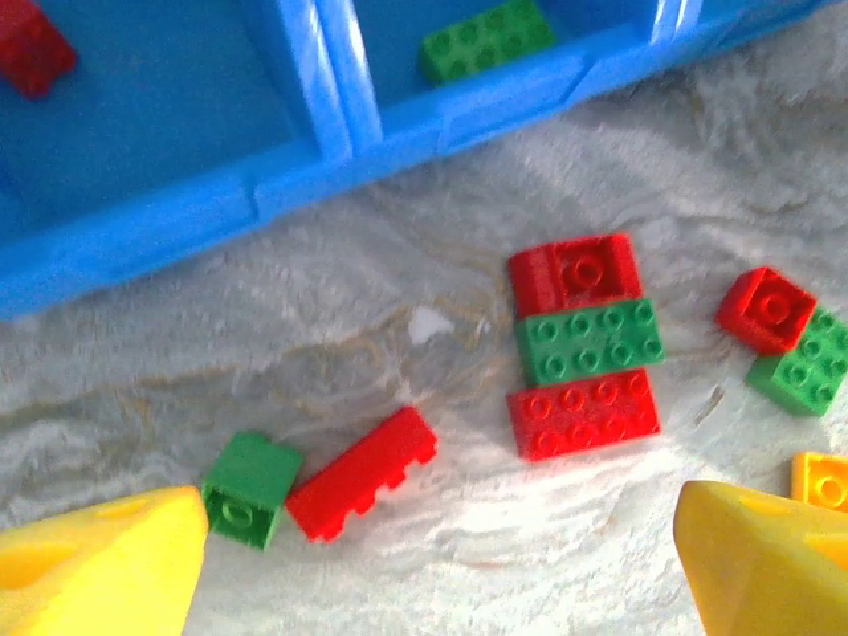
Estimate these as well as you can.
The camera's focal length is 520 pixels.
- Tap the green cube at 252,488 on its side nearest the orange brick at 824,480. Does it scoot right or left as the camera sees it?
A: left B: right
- A
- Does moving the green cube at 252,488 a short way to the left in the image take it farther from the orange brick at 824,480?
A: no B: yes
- B
